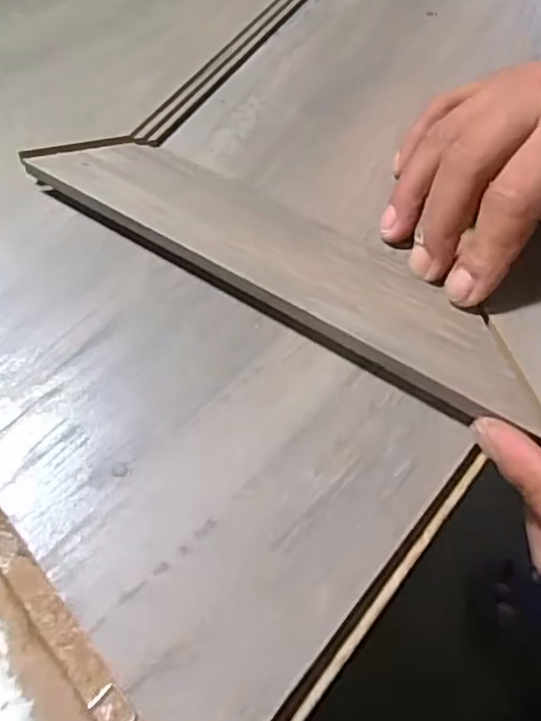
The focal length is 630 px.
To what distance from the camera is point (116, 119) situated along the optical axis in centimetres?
27.9

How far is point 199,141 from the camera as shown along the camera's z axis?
0.288m

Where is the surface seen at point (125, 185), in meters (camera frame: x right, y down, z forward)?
(-0.064, -0.076, 0.261)

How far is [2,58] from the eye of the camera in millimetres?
320

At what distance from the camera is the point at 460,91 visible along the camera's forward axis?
0.263m

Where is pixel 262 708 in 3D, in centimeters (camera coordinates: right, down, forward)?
(-0.4, 8.8, 20.9)

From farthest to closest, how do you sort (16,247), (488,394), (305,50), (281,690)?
(305,50) → (16,247) → (488,394) → (281,690)

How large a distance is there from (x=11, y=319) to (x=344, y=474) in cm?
14.0

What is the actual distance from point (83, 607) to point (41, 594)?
17mm

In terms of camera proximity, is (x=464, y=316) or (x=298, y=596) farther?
(x=464, y=316)

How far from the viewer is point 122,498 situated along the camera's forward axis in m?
0.228

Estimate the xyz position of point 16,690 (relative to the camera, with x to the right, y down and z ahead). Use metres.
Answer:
(-0.073, 0.087, 0.209)

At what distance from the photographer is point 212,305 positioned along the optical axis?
0.860 feet

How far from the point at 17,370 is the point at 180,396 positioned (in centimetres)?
6.3

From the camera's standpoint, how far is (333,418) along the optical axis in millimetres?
245

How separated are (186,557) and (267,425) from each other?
4.9cm

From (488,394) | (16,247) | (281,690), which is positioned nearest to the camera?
(281,690)

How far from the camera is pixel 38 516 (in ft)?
0.733

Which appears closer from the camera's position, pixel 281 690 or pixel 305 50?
pixel 281 690

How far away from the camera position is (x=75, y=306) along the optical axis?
0.260 m

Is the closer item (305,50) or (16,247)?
(16,247)

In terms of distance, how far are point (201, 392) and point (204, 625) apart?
2.77 inches

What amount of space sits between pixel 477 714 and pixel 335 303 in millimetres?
811
